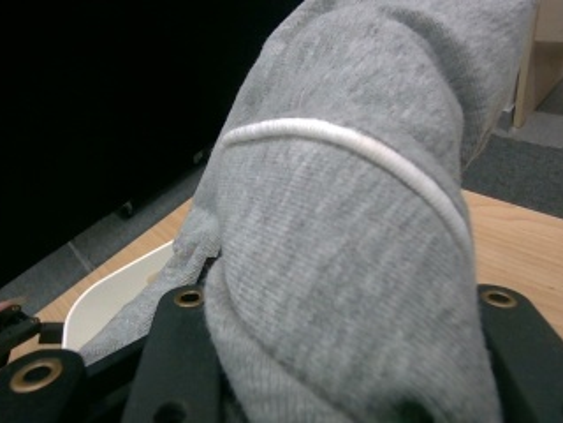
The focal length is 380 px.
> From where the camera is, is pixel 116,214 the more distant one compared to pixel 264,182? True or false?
true
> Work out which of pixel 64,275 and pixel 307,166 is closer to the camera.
pixel 307,166
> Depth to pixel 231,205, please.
0.080 m
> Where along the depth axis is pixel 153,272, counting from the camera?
0.350 m
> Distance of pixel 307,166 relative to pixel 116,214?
1.688 m
